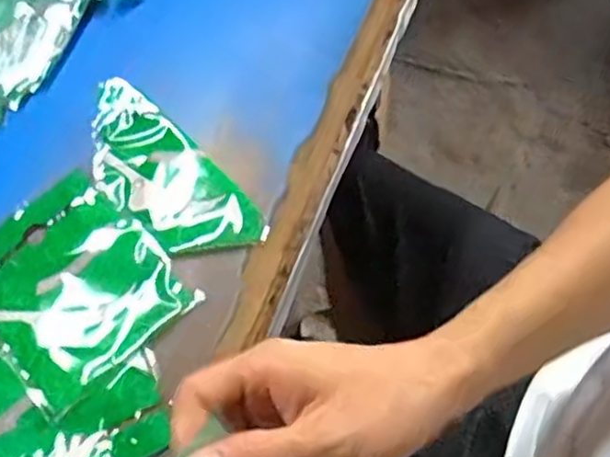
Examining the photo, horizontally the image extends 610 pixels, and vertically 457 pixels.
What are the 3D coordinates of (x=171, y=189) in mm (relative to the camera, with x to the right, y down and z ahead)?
(-88, -26, 451)

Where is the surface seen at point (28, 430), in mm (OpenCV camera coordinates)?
(-160, 117, 402)

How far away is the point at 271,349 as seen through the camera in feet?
1.063

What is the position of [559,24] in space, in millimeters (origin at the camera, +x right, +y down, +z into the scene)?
(585, -469, 1503)

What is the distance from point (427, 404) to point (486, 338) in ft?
0.149

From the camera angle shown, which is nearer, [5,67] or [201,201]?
[201,201]

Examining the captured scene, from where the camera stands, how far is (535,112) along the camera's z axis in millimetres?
1298

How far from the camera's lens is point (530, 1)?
1.476 m

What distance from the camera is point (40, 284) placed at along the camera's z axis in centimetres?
43.3

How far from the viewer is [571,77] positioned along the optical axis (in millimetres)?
1612

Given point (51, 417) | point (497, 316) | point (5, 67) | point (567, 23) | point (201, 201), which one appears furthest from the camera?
point (567, 23)

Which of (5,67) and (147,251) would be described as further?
(5,67)

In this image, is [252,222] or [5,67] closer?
[252,222]

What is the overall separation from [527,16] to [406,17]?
3.588 ft

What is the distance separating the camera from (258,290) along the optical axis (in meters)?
0.428

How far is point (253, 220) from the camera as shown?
0.439m

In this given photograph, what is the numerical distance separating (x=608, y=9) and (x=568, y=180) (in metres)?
0.471

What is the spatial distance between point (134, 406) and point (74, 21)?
29.3 centimetres

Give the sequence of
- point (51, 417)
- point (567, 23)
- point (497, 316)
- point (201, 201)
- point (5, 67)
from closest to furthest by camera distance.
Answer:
point (497, 316) < point (51, 417) < point (201, 201) < point (5, 67) < point (567, 23)

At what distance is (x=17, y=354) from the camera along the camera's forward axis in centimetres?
41.8

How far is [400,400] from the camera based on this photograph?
0.306 metres

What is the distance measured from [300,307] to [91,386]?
75.6 centimetres

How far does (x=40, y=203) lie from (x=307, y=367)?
0.245 m
